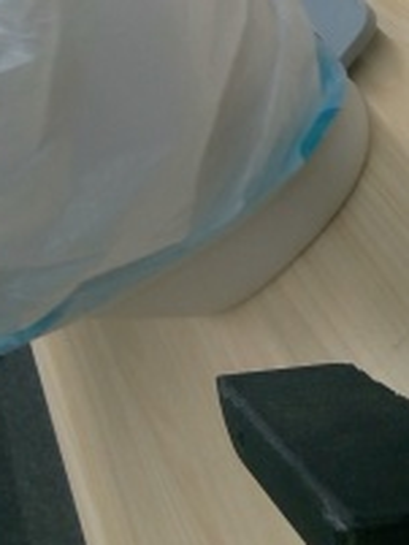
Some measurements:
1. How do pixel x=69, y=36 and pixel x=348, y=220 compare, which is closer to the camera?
pixel x=69, y=36
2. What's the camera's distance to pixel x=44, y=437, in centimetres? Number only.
168.5
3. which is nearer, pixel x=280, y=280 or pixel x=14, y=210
pixel x=14, y=210
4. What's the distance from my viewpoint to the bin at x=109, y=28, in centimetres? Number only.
13.7
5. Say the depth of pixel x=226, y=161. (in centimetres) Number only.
21.0
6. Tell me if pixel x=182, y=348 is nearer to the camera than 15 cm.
no
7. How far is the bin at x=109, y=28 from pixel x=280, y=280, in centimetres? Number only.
21.8
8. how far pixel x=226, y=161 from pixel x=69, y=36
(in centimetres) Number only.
9.0
